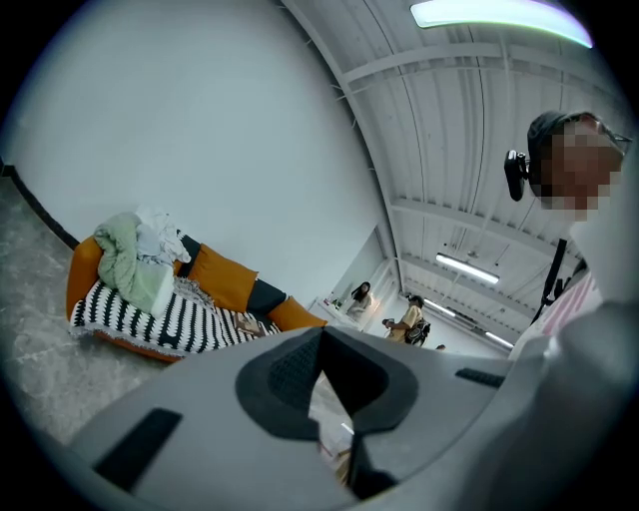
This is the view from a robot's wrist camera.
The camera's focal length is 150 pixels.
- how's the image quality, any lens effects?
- It's a wide fisheye view with dark rounded corners, a bit soft, and one person's face is pixelated.
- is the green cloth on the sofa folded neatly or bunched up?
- bunched up in a pile
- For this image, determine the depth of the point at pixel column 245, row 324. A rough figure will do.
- 84cm.
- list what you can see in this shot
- An orange sofa with cushions, a striped throw and a pile of fabric, a few people, ceiling lights, and the grey gripper up front.
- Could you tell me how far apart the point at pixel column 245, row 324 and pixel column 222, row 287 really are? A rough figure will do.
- 28cm.
